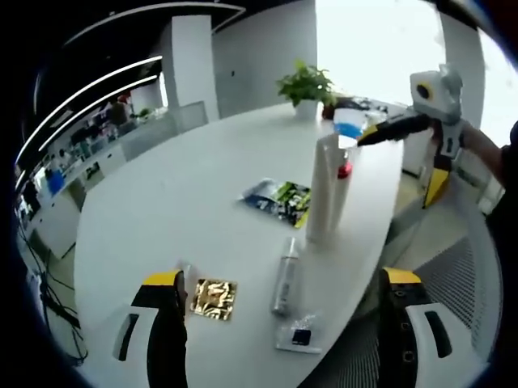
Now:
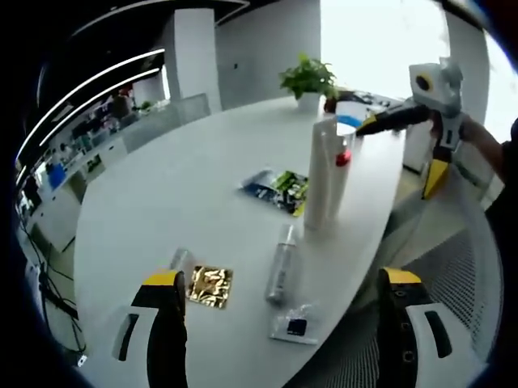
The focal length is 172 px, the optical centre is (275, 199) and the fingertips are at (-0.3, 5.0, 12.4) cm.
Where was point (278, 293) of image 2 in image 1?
[281, 305]
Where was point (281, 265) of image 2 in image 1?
[285, 277]
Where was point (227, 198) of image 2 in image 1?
[228, 210]
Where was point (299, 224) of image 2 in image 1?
[301, 236]
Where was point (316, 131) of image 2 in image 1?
[319, 146]
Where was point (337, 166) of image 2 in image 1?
[339, 178]
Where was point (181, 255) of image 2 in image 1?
[184, 269]
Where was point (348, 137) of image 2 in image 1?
[350, 149]
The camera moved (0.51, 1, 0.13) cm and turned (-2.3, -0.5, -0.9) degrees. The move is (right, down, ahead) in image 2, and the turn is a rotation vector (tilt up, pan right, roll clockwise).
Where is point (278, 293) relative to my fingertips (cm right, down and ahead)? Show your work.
Match in image 1: (281, 305)
Lens distortion: too large to triangulate
Depth ≈ 18.4 cm
Right of the camera ≈ 0.2 cm
Down from the camera ≈ 11.2 cm
Offset = (right, down, depth) − fingertips = (0.2, 11.2, 18.4) − (-0.3, 5.0, 12.4) = (0.5, 6.2, 6.0) cm
Would the fingertips close on that exact spot? no
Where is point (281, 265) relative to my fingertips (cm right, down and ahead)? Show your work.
Match in image 1: (285, 277)
Lens distortion: small
Without the rotation = (285, 277) rotated by (2.3, 0.5, 0.9) degrees = (285, 269)
Disparity in x = 285 − 281 = 4 px, too small to triangulate
Depth ≈ 21.1 cm
Right of the camera ≈ 0.7 cm
Down from the camera ≈ 8.5 cm
Offset = (right, down, depth) − fingertips = (0.7, 8.5, 21.1) − (-0.3, 5.0, 12.4) = (1.0, 3.5, 8.7) cm
Would the fingertips close on that exact spot? no
